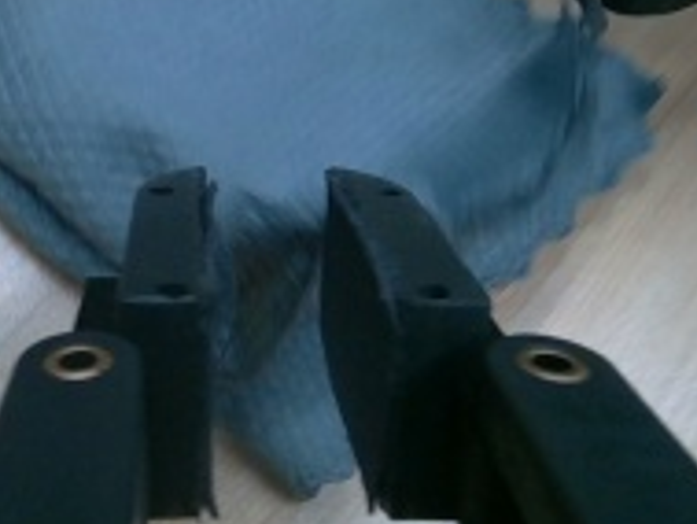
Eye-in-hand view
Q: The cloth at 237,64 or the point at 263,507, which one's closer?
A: The point at 263,507
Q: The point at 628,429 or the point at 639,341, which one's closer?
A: The point at 628,429
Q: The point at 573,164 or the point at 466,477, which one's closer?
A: The point at 466,477
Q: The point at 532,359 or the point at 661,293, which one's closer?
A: The point at 532,359
